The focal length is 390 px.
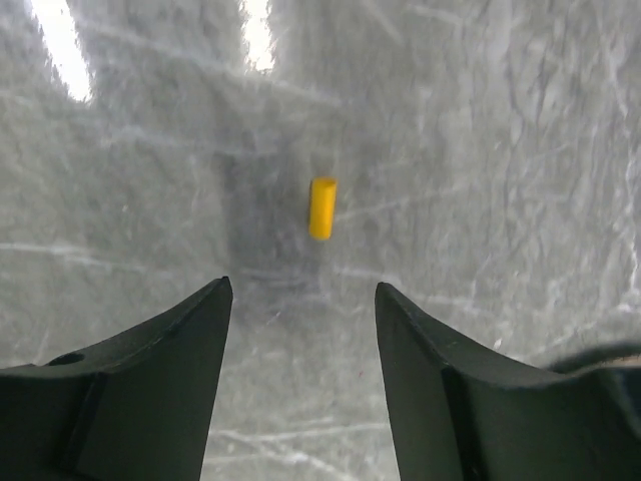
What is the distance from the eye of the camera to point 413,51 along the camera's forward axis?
0.187m

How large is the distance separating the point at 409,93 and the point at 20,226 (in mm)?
195

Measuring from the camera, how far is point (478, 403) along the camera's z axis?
53 mm

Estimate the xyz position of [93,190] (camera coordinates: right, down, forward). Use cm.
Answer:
(-10.4, -2.4, 18.0)

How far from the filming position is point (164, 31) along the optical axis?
0.521 ft

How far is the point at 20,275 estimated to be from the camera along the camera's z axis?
0.189 meters

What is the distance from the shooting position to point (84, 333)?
211 mm

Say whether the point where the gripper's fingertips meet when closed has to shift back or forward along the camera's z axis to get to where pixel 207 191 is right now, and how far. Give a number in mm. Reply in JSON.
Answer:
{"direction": "forward", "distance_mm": 44}

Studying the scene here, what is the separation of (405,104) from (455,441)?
0.171 m

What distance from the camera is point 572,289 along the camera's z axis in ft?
0.972

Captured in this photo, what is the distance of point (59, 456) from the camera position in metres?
0.057

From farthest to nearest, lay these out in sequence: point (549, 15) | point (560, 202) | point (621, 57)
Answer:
point (560, 202) → point (621, 57) → point (549, 15)

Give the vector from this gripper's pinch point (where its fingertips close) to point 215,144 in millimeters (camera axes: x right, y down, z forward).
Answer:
(-43, -64, 35)

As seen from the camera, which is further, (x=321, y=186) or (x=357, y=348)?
(x=357, y=348)

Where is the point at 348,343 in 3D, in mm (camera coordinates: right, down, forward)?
(19, 67, 263)

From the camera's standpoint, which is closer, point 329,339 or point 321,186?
point 321,186

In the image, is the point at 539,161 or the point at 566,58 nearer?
the point at 566,58

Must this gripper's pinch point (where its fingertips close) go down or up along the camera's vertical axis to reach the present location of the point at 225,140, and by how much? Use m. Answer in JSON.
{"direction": "up", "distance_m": 0.066}

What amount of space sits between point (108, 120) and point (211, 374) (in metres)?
0.119

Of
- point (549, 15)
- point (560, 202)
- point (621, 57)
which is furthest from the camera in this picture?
point (560, 202)

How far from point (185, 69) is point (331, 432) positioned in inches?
10.50

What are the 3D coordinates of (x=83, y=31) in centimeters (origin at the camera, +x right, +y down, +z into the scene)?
(-9.2, -8.3, 15.2)

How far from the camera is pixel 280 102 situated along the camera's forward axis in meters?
0.183

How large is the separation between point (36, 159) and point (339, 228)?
14.7cm

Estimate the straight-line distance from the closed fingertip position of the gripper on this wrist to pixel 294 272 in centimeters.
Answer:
7.8

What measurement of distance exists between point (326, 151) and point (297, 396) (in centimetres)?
17.2

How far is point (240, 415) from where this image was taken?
0.882ft
